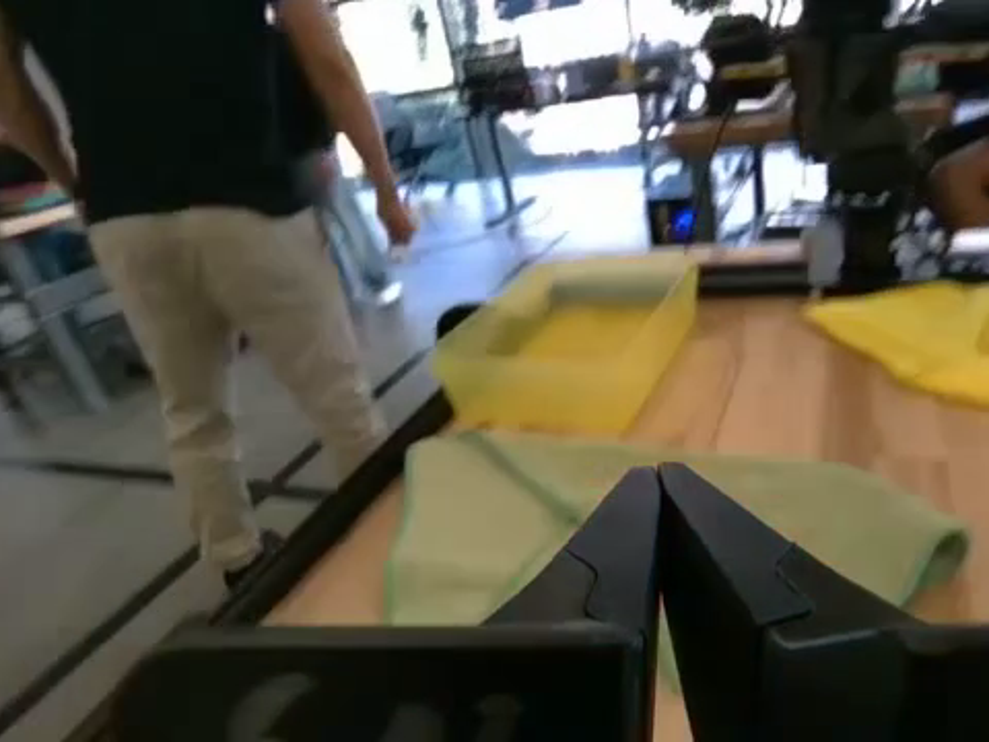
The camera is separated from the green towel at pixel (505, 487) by 492 mm.
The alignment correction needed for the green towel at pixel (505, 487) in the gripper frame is 74 mm left and 188 mm down.
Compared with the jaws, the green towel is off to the left.
